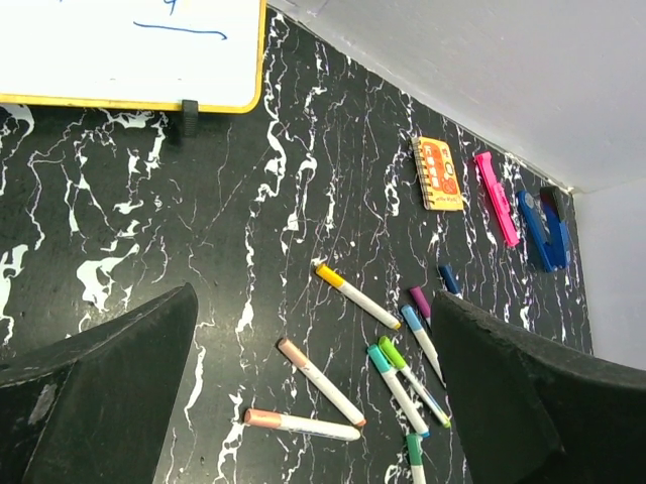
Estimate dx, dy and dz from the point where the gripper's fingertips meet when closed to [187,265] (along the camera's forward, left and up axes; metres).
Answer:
(0.186, 0.107, 0.001)

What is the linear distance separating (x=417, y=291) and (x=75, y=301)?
1.169ft

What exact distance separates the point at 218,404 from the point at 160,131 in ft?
0.787

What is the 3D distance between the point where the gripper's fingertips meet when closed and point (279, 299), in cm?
23.5

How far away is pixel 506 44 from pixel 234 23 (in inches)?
14.67

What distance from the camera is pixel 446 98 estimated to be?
0.606 m

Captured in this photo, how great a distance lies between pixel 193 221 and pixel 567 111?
61.6cm

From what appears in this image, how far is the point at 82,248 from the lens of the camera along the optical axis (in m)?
0.292

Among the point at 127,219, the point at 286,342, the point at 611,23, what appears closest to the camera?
the point at 127,219

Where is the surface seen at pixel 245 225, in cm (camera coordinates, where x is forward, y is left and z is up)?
(37.6, 6.6, 1.8)

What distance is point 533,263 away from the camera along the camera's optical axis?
2.233 ft

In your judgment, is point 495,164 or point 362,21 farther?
point 495,164

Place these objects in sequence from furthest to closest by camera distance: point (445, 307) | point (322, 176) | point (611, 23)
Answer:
point (611, 23) > point (322, 176) > point (445, 307)

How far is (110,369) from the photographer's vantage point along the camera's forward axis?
3.48 inches

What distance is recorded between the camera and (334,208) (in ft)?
1.461

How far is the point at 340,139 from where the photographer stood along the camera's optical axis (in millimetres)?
475

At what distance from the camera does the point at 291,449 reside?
1.157 ft

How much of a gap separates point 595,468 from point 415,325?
41.3 cm

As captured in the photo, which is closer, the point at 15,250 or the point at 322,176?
the point at 15,250

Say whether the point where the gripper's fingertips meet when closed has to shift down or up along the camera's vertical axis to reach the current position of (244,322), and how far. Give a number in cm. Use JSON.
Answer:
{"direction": "down", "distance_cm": 5.0}

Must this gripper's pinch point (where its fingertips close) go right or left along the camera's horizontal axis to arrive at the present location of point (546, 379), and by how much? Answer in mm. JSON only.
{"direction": "right", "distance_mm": 45}

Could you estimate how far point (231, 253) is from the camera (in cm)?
36.1

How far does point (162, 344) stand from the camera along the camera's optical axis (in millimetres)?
117

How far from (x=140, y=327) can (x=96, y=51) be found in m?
0.267

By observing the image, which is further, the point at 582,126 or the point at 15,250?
the point at 582,126

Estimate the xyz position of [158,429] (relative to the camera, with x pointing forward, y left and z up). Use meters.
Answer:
(0.115, 0.046, -0.054)

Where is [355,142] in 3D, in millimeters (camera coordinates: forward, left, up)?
(489, -49, 126)
